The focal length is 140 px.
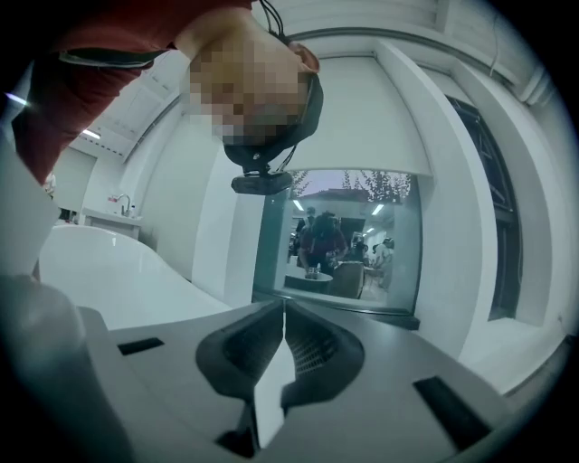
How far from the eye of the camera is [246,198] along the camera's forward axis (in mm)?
543

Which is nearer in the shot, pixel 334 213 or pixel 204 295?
pixel 204 295

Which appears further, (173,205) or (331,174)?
(173,205)

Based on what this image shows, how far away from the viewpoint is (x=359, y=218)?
731 mm

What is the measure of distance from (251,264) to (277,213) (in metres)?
0.413

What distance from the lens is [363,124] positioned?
0.521 meters

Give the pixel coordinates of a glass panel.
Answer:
(344, 244)

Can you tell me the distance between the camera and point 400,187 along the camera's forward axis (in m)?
0.626

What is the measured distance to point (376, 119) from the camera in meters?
0.501

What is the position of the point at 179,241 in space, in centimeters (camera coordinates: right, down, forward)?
(-77.0, 6.4, 82.6)

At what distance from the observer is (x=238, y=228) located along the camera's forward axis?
0.518 m

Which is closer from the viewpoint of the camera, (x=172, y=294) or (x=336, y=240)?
(x=172, y=294)

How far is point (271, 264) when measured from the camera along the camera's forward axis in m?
0.902

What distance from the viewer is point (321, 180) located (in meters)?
0.758

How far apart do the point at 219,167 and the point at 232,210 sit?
24.9 cm

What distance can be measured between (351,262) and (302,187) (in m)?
0.535

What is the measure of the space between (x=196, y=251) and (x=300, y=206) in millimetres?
641

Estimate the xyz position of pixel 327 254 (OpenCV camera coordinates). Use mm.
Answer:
(247, 130, 793)
